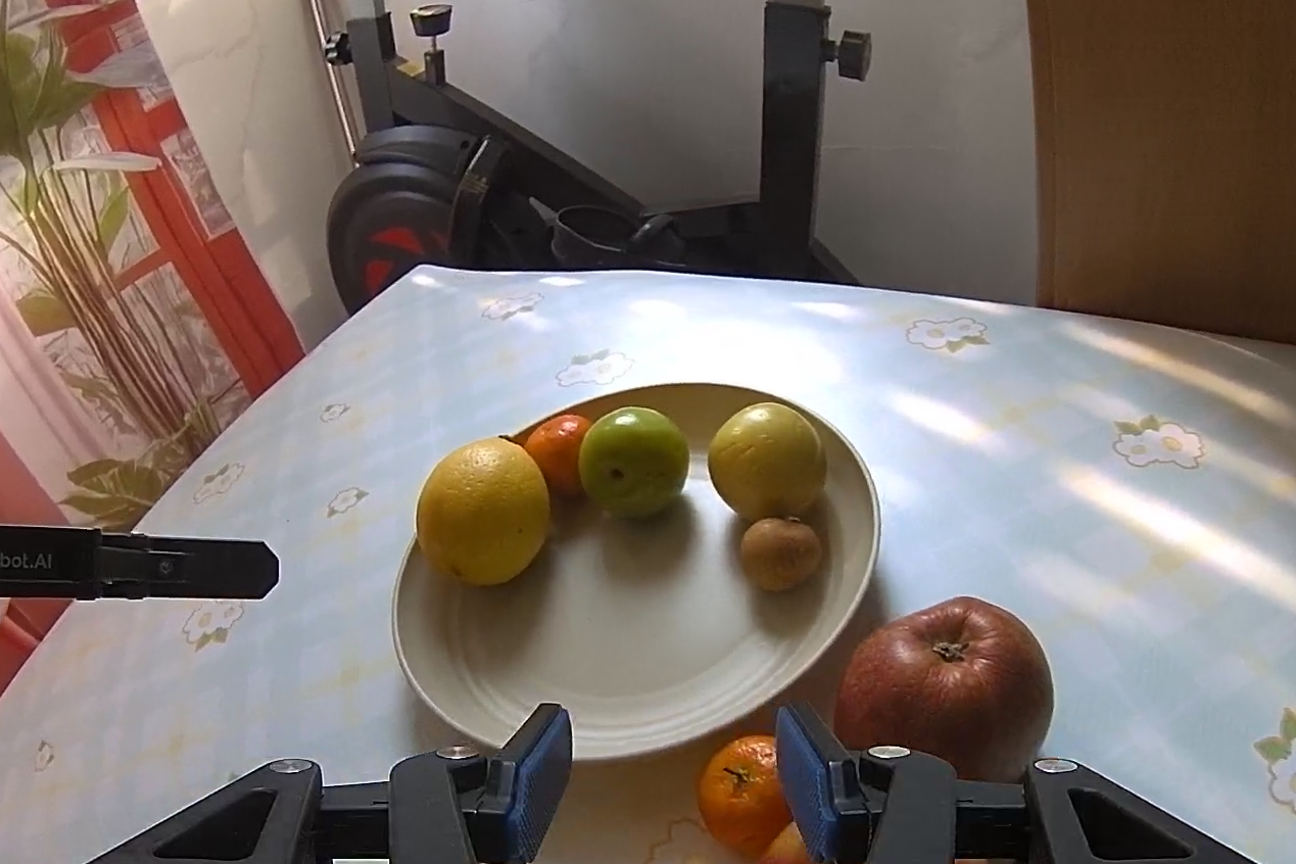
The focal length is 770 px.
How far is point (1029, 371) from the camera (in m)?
0.354
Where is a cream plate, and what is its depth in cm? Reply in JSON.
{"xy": [626, 684], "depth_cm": 27.7}
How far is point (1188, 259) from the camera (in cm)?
35.2
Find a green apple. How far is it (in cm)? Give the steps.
Location: (635, 459)
Endpoints: (633, 406), (633, 518)
Span in pixels = 518 - 406 = 112 px
Physical span ≈ 4.6 cm
Depth = focal length * physical span / span in pixels = 770 * 4.6 / 112 = 31.6 cm
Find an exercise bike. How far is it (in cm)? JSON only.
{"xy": [531, 161], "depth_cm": 87.1}
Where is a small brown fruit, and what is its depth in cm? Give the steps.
Location: (779, 554)
Endpoints: (739, 555), (822, 555)
Span in pixels = 822 - 739 = 83 px
Physical span ≈ 3.0 cm
Depth = focal length * physical span / span in pixels = 770 * 3.0 / 83 = 27.8 cm
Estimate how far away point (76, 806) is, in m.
0.294
